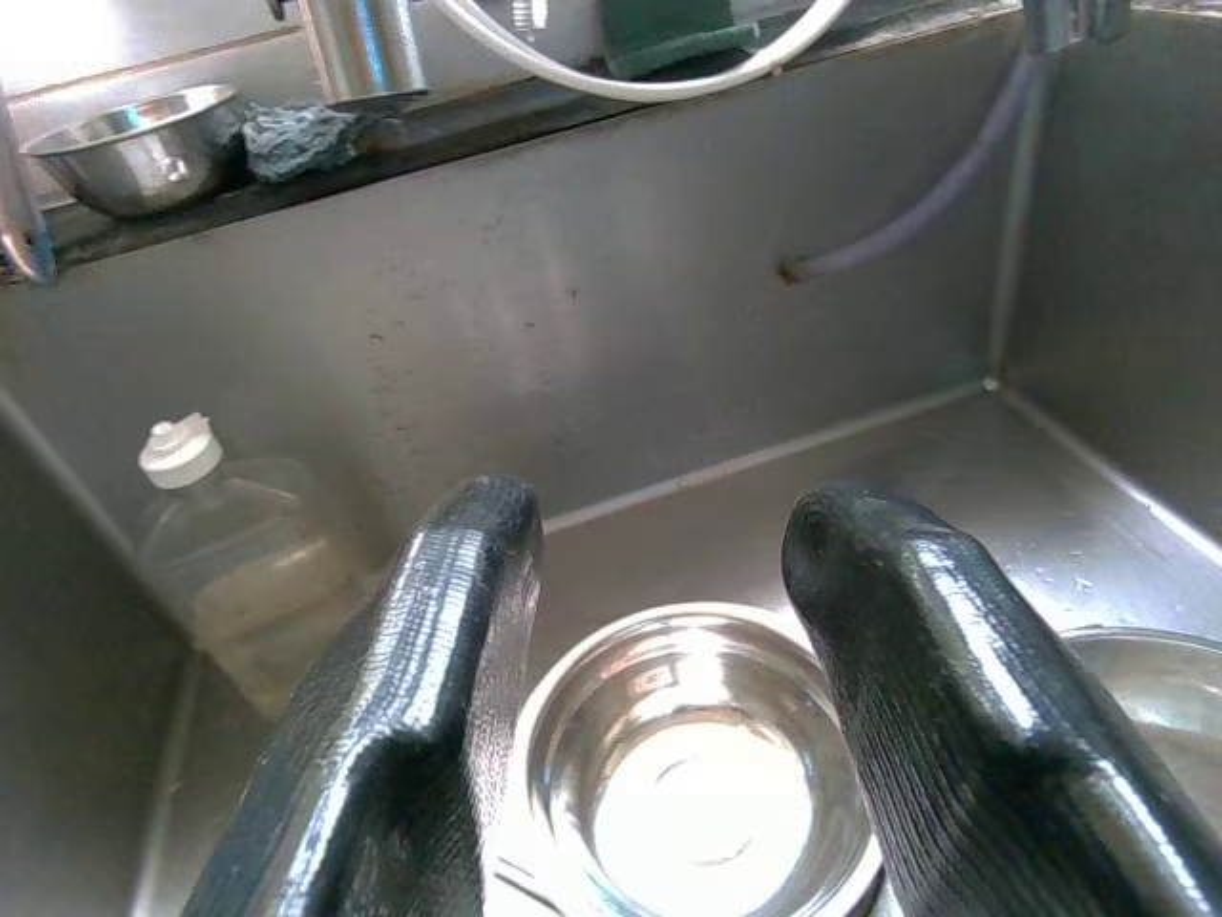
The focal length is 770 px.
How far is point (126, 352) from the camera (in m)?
0.32
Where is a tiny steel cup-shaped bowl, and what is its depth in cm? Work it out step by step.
Location: (134, 155)
Edge pixels: (57, 184), (241, 131)
Apparent span = √((241 − 57)² + (184 − 131)²) = 191 px
True span ≈ 7.2 cm
Depth = focal length × true span ÷ apparent span = 770 × 7.2 ÷ 191 = 29.0 cm
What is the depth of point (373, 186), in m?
0.31
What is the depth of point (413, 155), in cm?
31.8
